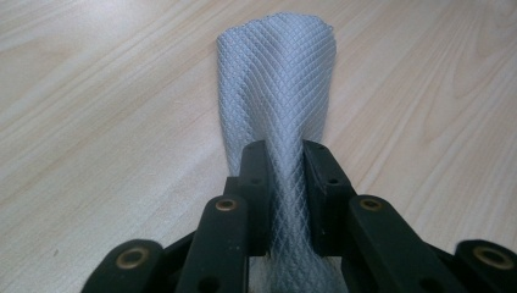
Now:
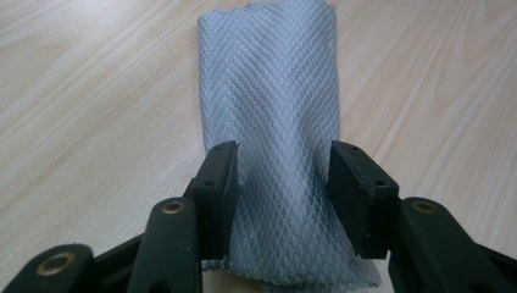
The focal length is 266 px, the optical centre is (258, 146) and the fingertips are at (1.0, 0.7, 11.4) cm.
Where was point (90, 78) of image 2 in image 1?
[89, 87]
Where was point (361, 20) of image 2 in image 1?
[357, 49]
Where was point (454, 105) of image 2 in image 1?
[440, 139]
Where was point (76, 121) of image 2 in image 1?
[70, 129]
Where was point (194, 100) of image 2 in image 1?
[189, 116]
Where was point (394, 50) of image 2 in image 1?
[387, 81]
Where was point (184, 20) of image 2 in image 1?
[186, 36]
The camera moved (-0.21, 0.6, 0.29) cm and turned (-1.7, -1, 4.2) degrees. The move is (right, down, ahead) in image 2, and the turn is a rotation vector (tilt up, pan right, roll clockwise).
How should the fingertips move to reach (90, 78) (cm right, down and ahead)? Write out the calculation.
Same point in image 1: (89, 87)
Lens distortion: small
With the camera's turn undone = (89, 87) rotated by (1.7, 1, -4.2) degrees = (90, 92)
Disparity in y = 92 − 78 = 14 px
Pixels from centre = 92 − 146 = -54 px
Depth = (focal length × move down − pixels from centre × move ahead) ÷ disparity = (266 × 0.6 − (-54) × 0.29) ÷ 14 = (159.6 − (-15.66)) ÷ 14 = 175.26 ÷ 14 = 12.5 cm
Right of the camera ≈ -8.0 cm
Down from the camera ≈ -3.3 cm
From the fingertips = (right, down, depth) − fingertips = (-8.0, -3.3, 12.5) − (1.0, 0.7, 11.4) = (-9.0, -4.0, 1.1) cm
Would the fingertips close on that exact spot? no
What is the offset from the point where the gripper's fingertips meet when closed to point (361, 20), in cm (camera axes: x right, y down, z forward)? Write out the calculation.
Same point in image 1: (357, 49)
Lens distortion: small
With the camera's turn undone = (357, 49) rotated by (1.7, 1, -4.2) degrees = (356, 32)
Disparity in y = 32 − 20 = 12 px
Pixels from centre = 32 − 146 = -114 px
Depth = (focal length × move down − pixels from centre × move ahead) ÷ disparity = (266 × 0.6 − (-114) × 0.29) ÷ 12 = (159.6 − (-33.06)) ÷ 12 = 192.66 ÷ 12 = 16.1 cm
Right of the camera = (x − centre x) × depth ÷ focal length = (361 − 258) × 16.1 ÷ 266 = 6.2 cm
Down from the camera = (y − centre y) × depth ÷ focal length = (20 − 146) × 16.1 ÷ 266 = -7.6 cm
From the fingertips = (right, down, depth) − fingertips = (6.2, -7.6, 16.1) − (1.0, 0.7, 11.4) = (5.2, -8.3, 4.7) cm
Would the fingertips close on that exact spot? no
